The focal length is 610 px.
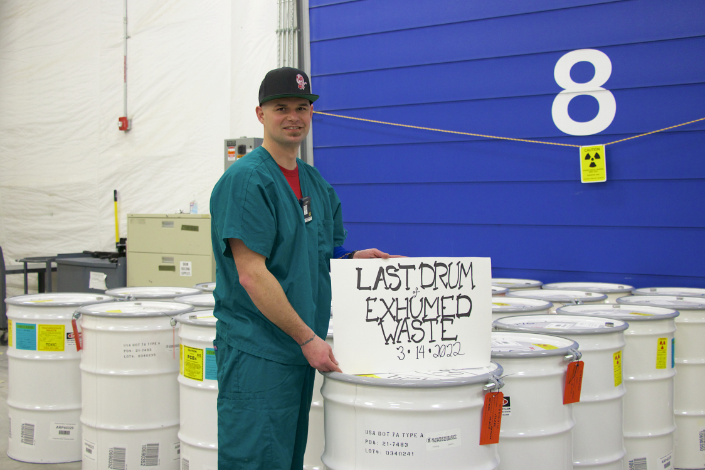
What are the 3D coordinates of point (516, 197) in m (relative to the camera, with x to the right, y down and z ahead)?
(1.10, -0.25, 4.13)

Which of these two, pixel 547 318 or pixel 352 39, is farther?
pixel 352 39

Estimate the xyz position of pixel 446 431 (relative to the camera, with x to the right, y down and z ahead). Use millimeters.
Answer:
(235, 489, 1523)

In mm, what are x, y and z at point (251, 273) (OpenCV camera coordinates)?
(-256, 99, 1547)

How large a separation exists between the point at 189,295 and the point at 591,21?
299 centimetres

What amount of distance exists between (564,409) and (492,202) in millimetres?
2389

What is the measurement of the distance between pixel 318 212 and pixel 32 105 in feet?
21.0

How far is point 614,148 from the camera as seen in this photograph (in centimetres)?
384

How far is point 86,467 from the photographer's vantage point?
2786 millimetres

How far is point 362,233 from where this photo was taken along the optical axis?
183 inches

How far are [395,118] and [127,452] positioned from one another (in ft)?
9.47

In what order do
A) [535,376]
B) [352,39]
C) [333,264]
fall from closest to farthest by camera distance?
[333,264], [535,376], [352,39]

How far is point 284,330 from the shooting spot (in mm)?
1576

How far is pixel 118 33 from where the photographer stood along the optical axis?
250 inches

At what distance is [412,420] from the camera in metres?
1.51

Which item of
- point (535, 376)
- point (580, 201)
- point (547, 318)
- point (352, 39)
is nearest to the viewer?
point (535, 376)

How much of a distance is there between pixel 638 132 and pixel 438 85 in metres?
1.35

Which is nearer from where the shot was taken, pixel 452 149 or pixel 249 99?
pixel 452 149

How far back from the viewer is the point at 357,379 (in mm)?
1539

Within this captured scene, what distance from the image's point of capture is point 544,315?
2.58 meters

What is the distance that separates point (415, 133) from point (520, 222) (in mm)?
985

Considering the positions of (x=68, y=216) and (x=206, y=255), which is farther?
(x=68, y=216)

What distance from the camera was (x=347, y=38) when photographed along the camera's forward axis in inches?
184
